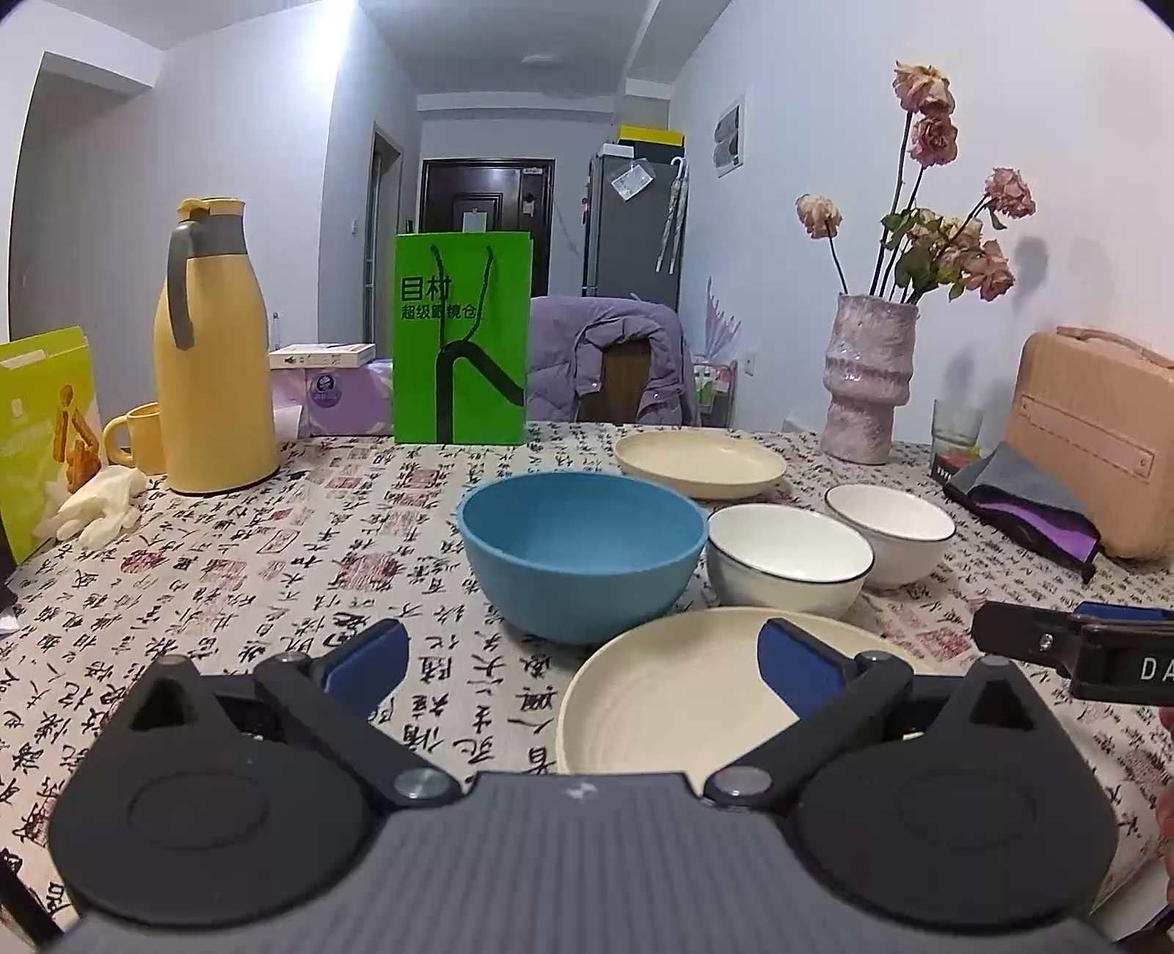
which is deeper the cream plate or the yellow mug yellow mug
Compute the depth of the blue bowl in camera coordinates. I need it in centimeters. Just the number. 39.8
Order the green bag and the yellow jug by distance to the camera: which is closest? yellow jug
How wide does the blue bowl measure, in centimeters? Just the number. 12.7
